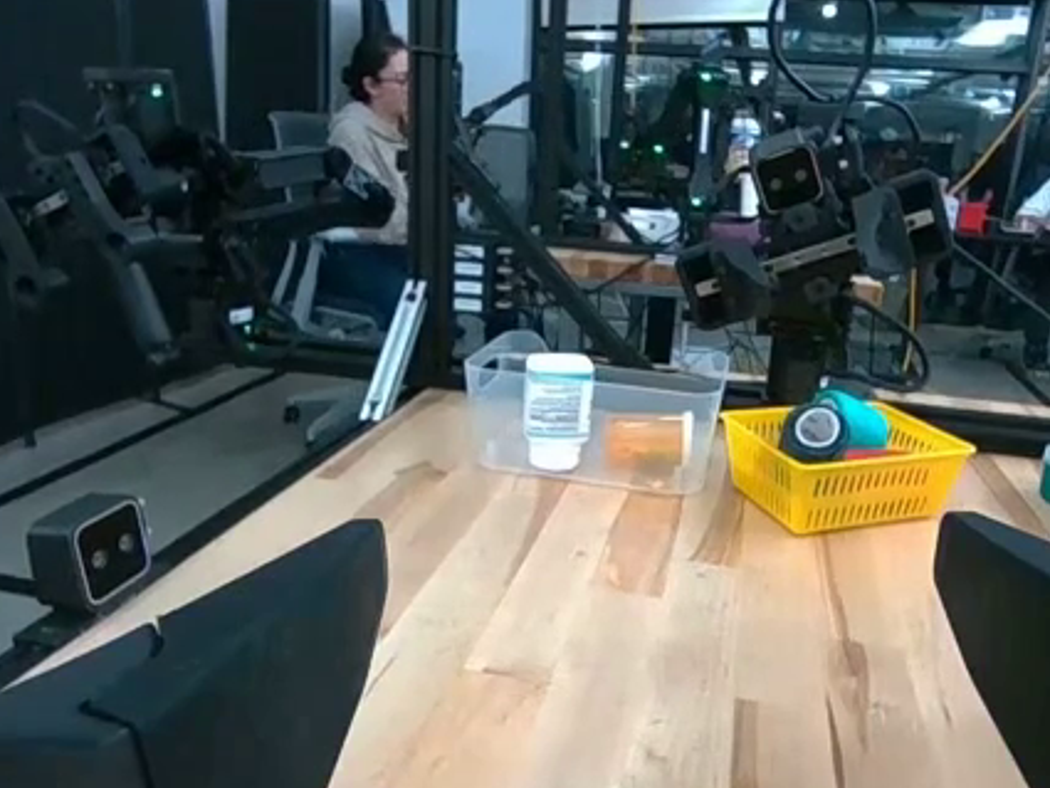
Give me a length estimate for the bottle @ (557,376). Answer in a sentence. I'd guess 0.087 m.
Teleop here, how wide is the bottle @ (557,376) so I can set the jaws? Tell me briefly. Looks like 0.047 m.
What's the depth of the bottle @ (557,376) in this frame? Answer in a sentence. That's 0.584 m.
